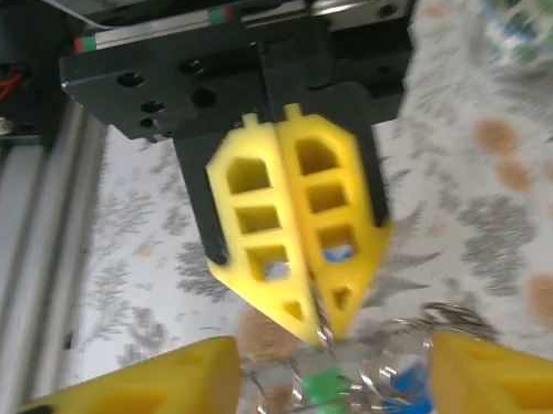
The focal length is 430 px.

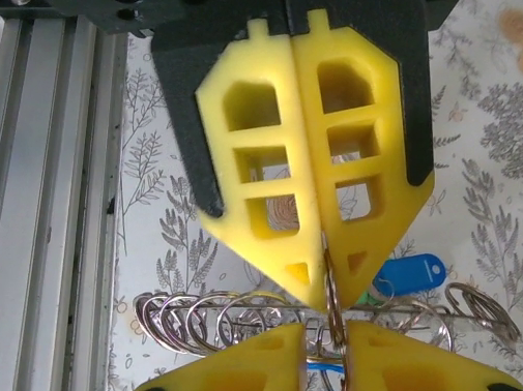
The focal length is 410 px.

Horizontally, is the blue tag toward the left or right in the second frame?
Right.
